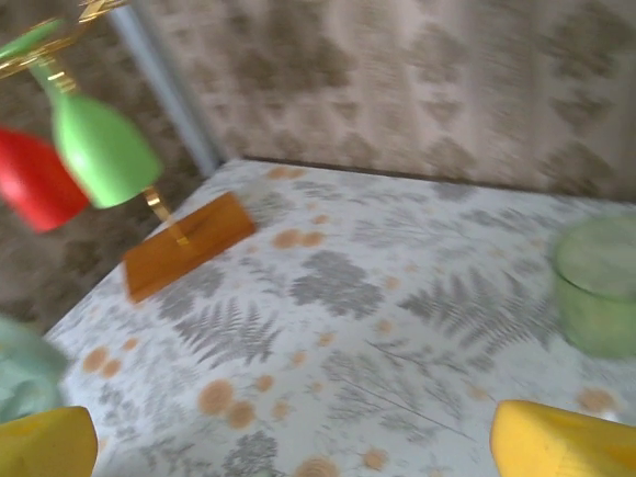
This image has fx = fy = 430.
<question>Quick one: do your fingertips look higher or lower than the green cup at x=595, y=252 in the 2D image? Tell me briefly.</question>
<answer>The fingertips are lower in the 2D image.</answer>
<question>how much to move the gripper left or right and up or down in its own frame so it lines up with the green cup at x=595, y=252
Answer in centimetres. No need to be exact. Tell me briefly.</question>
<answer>Move 25 cm right and 6 cm down.</answer>
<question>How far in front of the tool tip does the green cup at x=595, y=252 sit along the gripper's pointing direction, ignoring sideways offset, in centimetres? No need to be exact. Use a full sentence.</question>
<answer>Along the gripper's pointing direction, the green cup at x=595, y=252 lies ahead of the fingertips by 24 cm.</answer>
